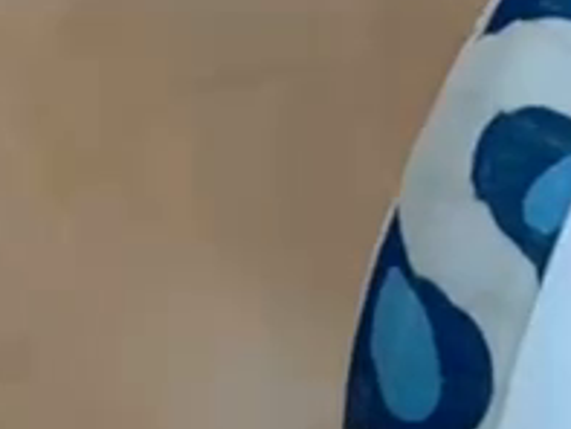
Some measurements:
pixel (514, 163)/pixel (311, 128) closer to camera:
pixel (514, 163)
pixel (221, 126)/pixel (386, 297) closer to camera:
pixel (386, 297)
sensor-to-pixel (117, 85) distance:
226mm
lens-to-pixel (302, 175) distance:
237mm
